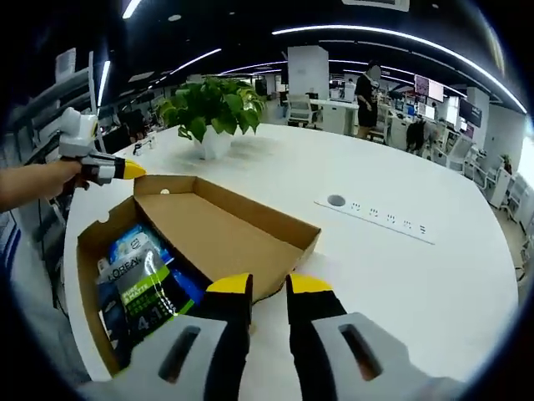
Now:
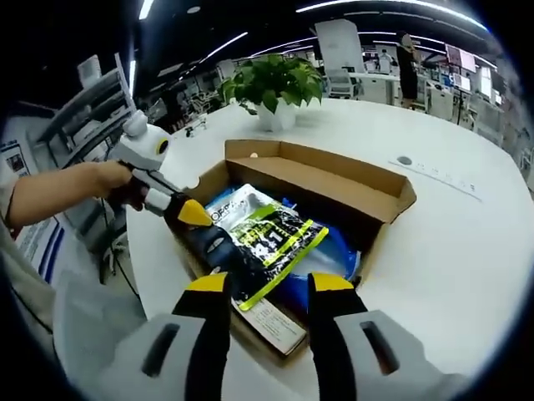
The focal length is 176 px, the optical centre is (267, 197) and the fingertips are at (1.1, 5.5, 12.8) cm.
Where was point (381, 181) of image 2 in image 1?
[289, 232]
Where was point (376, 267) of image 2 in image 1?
[261, 331]
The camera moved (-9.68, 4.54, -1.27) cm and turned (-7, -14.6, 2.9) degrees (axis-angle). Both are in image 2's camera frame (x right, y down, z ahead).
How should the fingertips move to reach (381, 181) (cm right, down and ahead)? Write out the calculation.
Match in image 1: (289, 232)
Lens distortion: too large to triangulate
Depth ≈ 25.7 cm
Right of the camera ≈ 19.7 cm
Down from the camera ≈ -2.7 cm
Offset = (right, down, depth) - fingertips = (19.7, -2.7, 25.7) - (1.1, 5.5, 12.8) = (18.6, -8.2, 12.9) cm
Is that point where the fingertips would close? no
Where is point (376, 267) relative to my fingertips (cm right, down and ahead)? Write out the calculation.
Match in image 1: (261, 331)
Lens distortion: too large to triangulate
Depth ≈ 18.5 cm
Right of the camera ≈ 14.3 cm
Down from the camera ≈ 9.2 cm
Offset = (right, down, depth) - fingertips = (14.3, 9.2, 18.5) - (1.1, 5.5, 12.8) = (13.2, 3.7, 5.7) cm
Is that point where the fingertips would close? no
